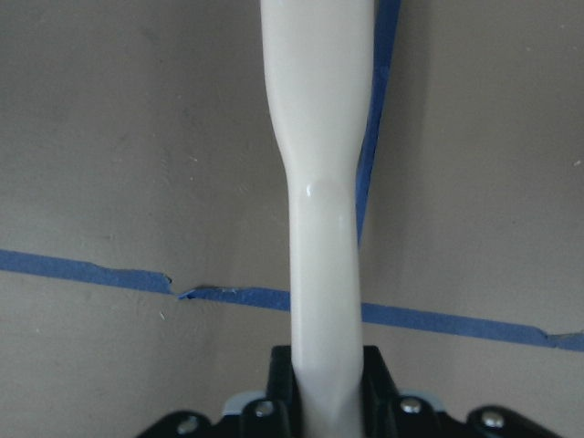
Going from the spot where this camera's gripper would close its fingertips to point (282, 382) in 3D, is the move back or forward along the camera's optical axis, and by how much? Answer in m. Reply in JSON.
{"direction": "back", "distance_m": 0.030}

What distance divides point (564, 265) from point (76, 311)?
244 mm

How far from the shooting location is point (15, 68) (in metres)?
0.194

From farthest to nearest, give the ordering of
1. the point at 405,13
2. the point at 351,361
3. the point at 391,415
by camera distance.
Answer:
the point at 405,13
the point at 351,361
the point at 391,415

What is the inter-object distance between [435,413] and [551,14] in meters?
0.191

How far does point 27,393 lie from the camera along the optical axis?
0.210 meters

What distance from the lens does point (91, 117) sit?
0.197m

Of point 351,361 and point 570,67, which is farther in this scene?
point 570,67

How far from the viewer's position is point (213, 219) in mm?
204

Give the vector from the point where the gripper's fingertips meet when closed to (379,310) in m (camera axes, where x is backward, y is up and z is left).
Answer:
(-0.052, 0.013, -0.030)

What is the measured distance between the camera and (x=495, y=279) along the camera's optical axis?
21.2cm

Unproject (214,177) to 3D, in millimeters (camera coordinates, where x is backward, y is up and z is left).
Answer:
(-202, 19, 40)

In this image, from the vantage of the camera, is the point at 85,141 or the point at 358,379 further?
the point at 85,141

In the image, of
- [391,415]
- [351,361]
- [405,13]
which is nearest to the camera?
[391,415]

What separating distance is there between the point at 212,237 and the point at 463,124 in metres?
0.133

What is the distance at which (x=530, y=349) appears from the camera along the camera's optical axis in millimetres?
216

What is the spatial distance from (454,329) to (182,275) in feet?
0.456

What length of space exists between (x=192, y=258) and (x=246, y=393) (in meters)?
0.072

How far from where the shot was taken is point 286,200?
0.670 ft

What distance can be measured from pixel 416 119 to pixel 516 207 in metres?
0.067

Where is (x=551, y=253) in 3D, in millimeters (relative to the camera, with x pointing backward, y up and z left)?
(-211, -19, -128)

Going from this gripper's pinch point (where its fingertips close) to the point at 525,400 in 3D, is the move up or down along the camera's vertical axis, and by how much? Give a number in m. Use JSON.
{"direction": "down", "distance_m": 0.036}

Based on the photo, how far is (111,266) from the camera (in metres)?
0.205

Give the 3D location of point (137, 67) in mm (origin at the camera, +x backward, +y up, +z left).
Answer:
(-195, 69, 74)

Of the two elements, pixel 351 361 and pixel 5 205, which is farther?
pixel 5 205

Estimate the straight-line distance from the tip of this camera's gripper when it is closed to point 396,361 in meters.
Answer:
0.069

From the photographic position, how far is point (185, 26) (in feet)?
0.637
